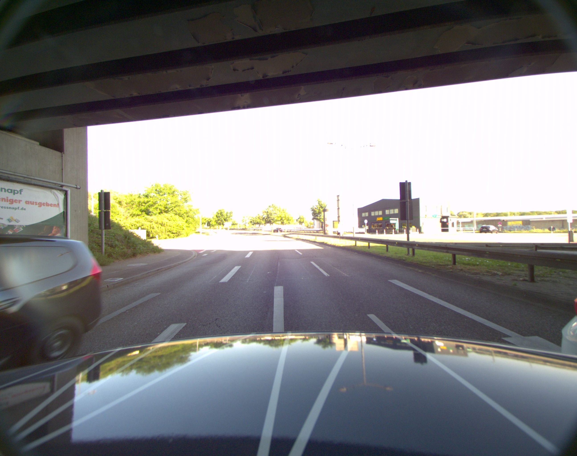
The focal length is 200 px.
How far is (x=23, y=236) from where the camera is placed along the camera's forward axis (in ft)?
20.8

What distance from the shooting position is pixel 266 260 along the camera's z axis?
11.1 metres

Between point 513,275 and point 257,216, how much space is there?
69.0 metres

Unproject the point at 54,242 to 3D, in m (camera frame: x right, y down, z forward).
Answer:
(-8.30, 0.44, 7.17)

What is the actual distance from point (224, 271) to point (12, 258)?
678 cm

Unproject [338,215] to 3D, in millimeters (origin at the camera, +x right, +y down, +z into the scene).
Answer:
(5774, -1799, 24112)

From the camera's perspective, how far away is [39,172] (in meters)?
6.86

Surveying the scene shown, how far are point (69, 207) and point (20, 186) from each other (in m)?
1.56

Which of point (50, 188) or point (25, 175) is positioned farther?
point (50, 188)

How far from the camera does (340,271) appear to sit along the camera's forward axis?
7.83m

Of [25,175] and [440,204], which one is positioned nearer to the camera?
[25,175]

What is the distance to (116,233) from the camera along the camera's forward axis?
13.6m

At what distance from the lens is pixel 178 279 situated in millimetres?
7636

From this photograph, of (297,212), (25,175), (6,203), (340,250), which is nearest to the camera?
(6,203)

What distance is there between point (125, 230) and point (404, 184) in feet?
65.5

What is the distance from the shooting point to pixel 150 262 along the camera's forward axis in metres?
10.6

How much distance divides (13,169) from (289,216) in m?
45.2

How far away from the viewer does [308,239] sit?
28069mm

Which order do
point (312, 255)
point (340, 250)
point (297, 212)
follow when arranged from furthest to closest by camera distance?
point (297, 212) > point (340, 250) > point (312, 255)

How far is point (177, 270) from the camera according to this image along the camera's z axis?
945 centimetres

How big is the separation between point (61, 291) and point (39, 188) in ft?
24.0

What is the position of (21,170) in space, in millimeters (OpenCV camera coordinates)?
(-8489, -1873, 6412)
